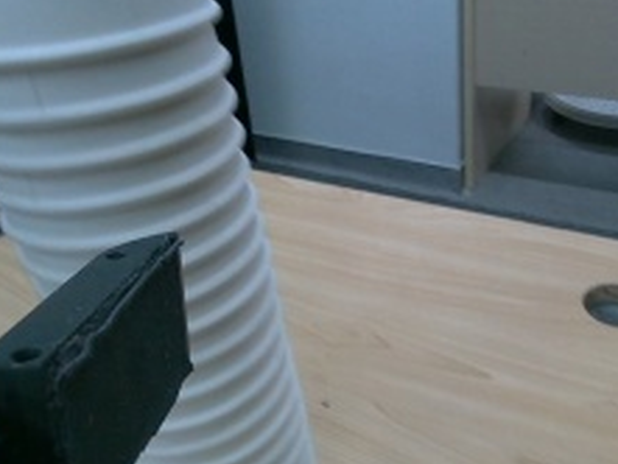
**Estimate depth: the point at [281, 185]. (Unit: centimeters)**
63.9 centimeters

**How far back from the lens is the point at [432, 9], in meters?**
1.500 meters

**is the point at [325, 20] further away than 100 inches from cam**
no

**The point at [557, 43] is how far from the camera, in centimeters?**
139.1 centimeters

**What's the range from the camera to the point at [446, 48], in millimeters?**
1539 millimeters

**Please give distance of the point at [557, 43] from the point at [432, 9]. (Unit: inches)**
12.7 inches

